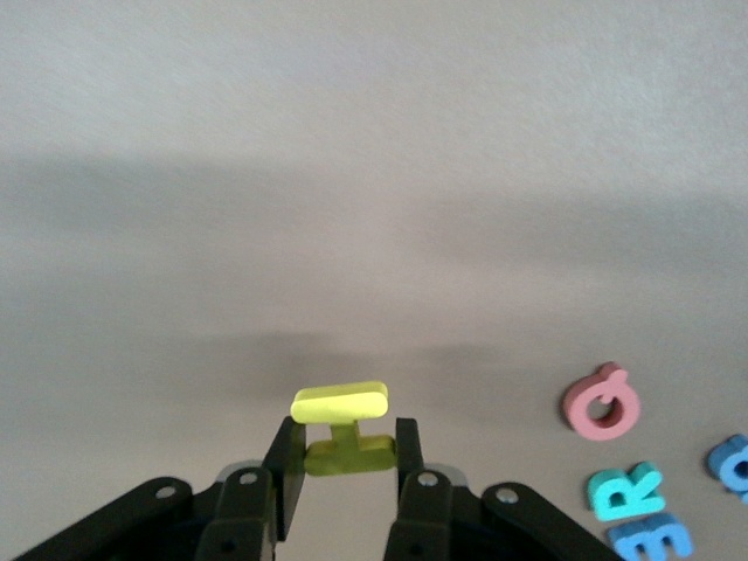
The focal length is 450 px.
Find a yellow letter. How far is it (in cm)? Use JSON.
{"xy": [340, 406], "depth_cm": 14.4}
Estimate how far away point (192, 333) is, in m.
0.218
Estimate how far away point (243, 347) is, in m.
0.219
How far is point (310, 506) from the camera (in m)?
0.246
